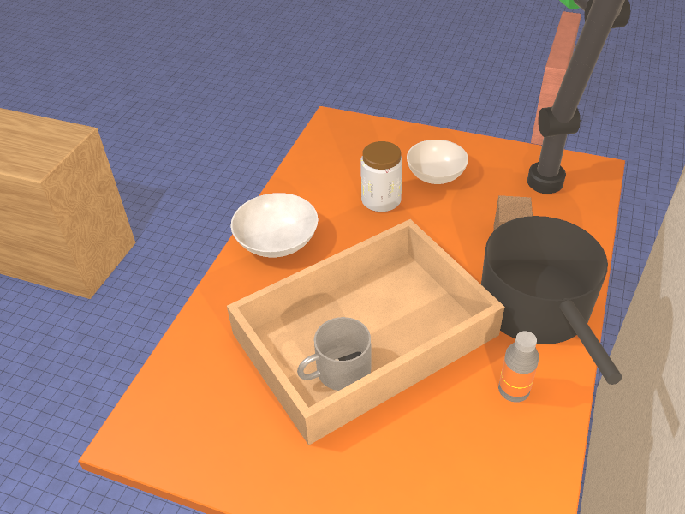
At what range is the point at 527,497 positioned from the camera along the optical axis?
3.286ft

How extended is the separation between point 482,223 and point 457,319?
0.263 meters

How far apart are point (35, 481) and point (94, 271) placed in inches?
28.80

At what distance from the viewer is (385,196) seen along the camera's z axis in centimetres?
140.5

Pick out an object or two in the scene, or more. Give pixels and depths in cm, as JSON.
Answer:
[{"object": "pot", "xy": [548, 273], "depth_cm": 129.9}, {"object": "mug", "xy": [337, 346], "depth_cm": 119.0}, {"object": "bowl", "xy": [437, 161], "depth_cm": 154.2}, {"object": "bottle", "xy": [519, 367], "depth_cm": 105.0}]

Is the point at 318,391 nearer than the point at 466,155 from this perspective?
Yes

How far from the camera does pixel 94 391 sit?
7.058 feet

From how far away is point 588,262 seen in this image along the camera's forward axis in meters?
1.234

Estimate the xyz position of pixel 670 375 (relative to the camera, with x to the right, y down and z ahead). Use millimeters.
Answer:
(544, 197, 1166)

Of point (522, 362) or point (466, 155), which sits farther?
point (466, 155)

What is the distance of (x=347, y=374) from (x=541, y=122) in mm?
654

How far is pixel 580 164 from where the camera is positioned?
60.23 inches

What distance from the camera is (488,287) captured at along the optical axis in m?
1.191

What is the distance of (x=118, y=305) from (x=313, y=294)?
1.341 m

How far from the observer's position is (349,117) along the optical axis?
1.682 m

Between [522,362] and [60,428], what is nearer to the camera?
[522,362]

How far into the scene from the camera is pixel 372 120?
167.2cm

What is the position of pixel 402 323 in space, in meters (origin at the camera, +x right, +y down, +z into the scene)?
(0.105, 0.116, 1.229)
